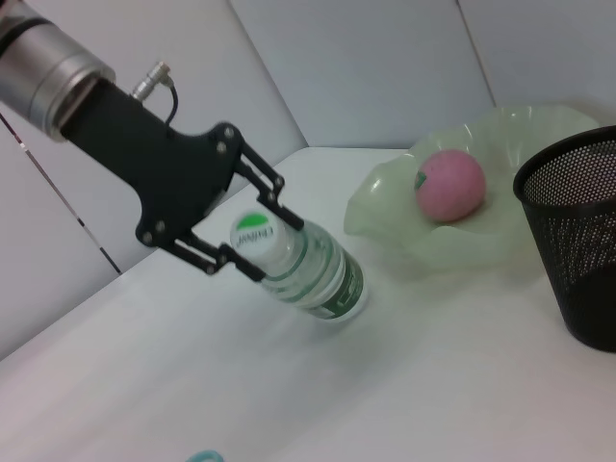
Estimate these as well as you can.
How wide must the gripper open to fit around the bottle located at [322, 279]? 65 mm or so.
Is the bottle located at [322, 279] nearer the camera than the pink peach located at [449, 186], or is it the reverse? I'd say the bottle.
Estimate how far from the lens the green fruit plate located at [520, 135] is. It's about 541 mm away.
